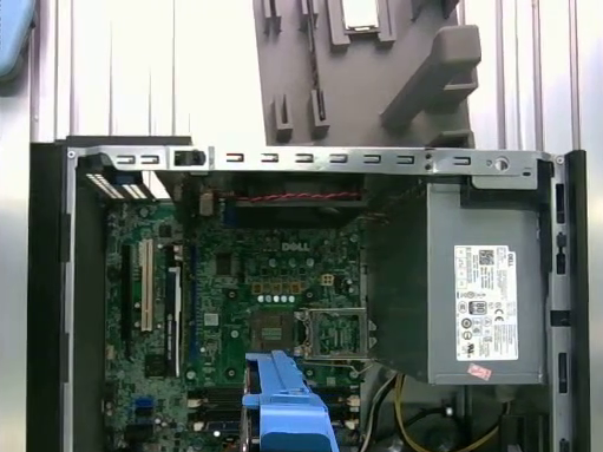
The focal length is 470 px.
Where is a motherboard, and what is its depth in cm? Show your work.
Pixel: (205, 292)
Edges: (106, 328), (371, 328)
Size in the image = 371 − 106 = 265 px
True size ≈ 24.8 cm
Distance = focal length × true size / size in the image = 470 × 24.8 / 265 = 44.0 cm
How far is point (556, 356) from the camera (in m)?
0.304
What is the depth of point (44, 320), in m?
0.289
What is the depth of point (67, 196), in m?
0.296
